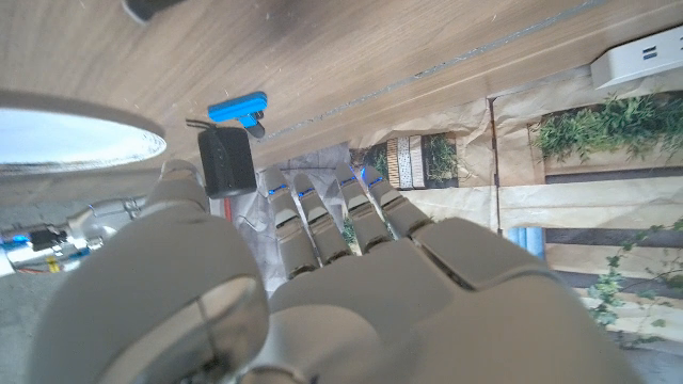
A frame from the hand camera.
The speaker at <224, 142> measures 7.6 cm across.
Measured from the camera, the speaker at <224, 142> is 37.6 cm away.
